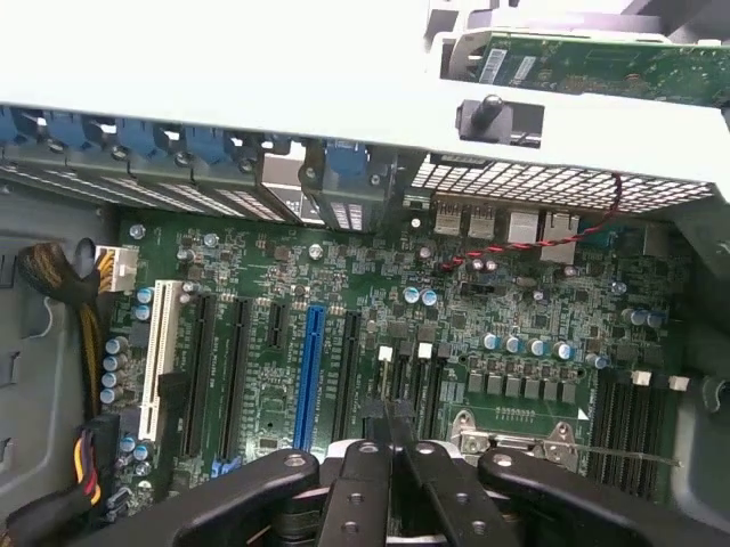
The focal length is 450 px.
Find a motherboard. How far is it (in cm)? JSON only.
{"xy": [259, 333], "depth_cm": 25.1}
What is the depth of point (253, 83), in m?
0.10
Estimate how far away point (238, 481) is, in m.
0.09
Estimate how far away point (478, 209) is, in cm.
22.9
